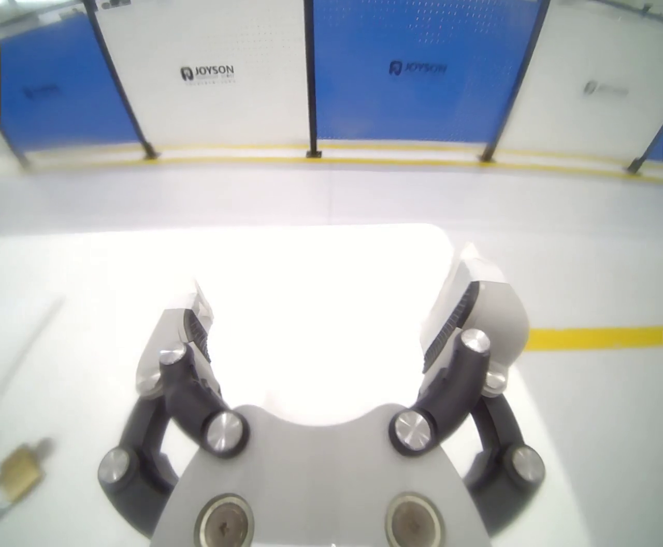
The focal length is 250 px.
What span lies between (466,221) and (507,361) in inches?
66.42

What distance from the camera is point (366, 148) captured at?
2084 millimetres

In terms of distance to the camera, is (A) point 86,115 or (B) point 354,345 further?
(A) point 86,115

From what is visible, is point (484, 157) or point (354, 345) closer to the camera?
point (354, 345)

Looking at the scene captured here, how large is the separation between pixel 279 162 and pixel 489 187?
63.67 inches

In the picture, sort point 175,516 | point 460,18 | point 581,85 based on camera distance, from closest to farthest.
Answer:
point 175,516 → point 460,18 → point 581,85

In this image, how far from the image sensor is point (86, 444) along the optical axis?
0.738 feet

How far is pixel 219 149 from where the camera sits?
2.119 metres

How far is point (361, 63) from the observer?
1658 millimetres

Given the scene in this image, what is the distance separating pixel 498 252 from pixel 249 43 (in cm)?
206.2

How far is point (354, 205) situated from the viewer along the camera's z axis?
5.386 ft

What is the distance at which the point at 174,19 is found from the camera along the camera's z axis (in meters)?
1.486

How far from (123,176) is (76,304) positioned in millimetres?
2222

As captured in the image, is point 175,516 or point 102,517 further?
point 102,517

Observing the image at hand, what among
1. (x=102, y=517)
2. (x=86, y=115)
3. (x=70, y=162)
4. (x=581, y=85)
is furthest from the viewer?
(x=70, y=162)

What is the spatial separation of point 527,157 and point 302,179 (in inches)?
77.28

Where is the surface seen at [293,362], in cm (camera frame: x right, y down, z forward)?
(-3.9, 11.4, 28.5)

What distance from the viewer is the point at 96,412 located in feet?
0.809

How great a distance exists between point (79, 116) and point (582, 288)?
3714mm

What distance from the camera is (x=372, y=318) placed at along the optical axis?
322 mm

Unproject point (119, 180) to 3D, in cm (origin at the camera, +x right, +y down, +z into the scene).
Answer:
(-167.5, -66.8, 192.2)

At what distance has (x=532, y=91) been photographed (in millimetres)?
1730

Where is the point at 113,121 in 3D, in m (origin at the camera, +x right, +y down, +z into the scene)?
(-1.780, -1.182, 1.946)
